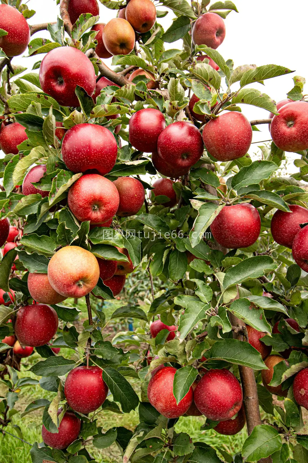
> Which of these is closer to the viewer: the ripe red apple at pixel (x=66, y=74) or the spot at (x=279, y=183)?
ripe red apple at pixel (x=66, y=74)
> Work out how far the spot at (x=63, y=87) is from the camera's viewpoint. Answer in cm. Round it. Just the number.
65
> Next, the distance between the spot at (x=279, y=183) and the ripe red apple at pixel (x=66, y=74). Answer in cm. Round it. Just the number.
35
